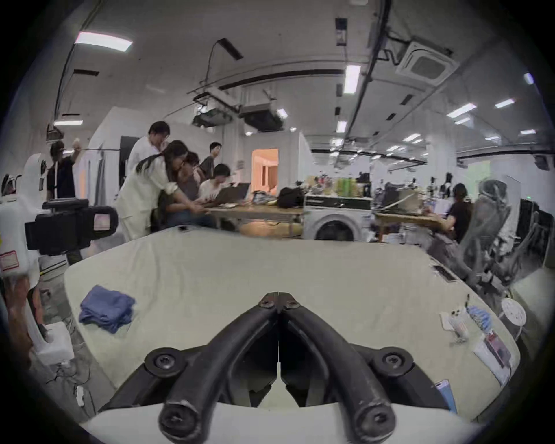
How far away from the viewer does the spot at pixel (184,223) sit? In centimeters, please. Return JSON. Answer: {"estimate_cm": 151.6}
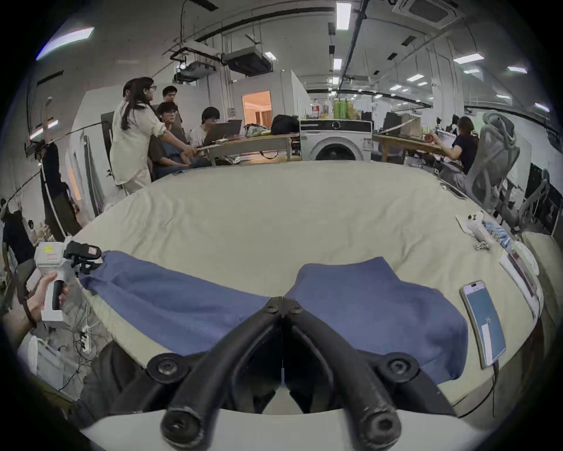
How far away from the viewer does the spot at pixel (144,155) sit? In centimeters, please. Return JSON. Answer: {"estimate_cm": 98.7}
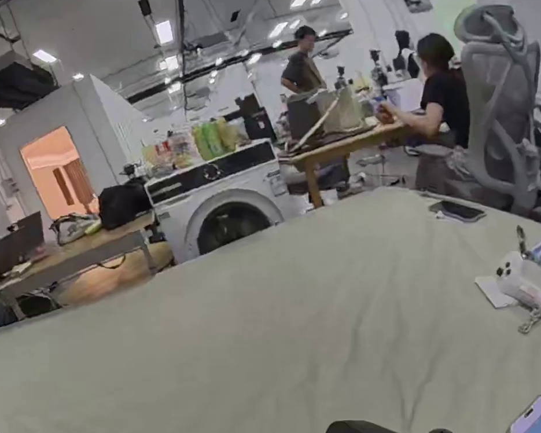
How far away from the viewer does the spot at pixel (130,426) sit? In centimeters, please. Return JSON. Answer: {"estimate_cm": 38.9}
